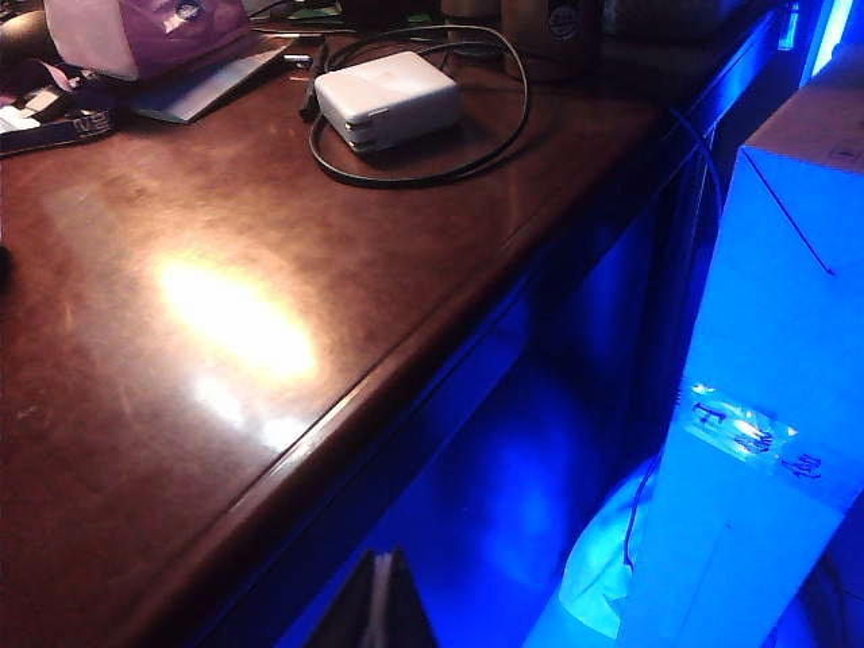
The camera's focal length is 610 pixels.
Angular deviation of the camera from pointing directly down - 49°
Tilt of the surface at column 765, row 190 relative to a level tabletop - 87°
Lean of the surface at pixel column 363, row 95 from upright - 88°
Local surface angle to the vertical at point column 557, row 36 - 0°
